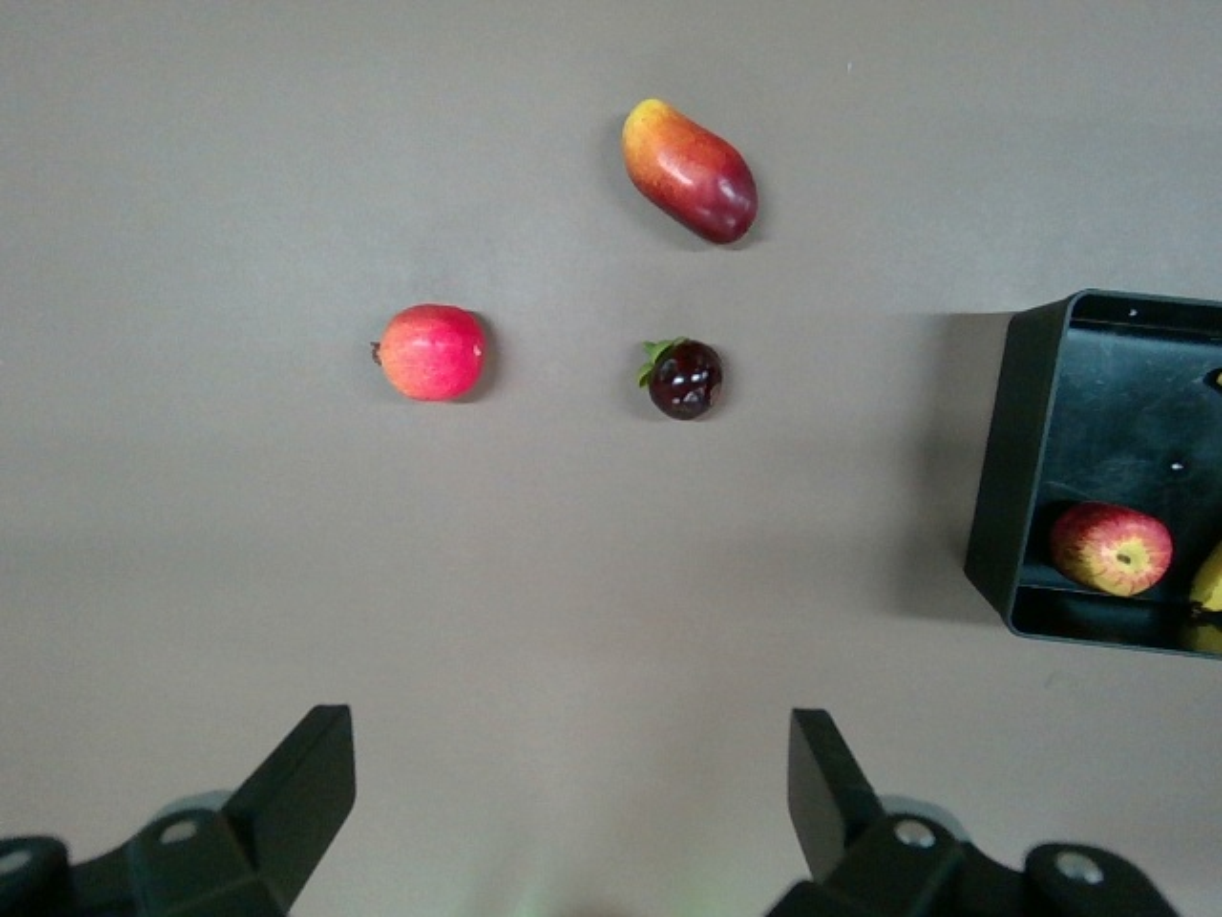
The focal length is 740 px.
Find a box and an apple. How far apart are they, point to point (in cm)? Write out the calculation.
Box: at (1022, 461), depth ≈ 52.6 cm
Apple: at (1112, 547), depth ≈ 54.2 cm
Offset in the image plane ≈ 9.9 cm
Depth offset = 54.2 - 52.6 = 1.6 cm
Distance = √(offset in the image plane² + depth offset²) = √(9.9² + 1.6²) = 10.0 cm
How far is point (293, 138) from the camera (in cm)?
59.3
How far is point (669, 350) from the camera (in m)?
0.567
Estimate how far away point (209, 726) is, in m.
0.685
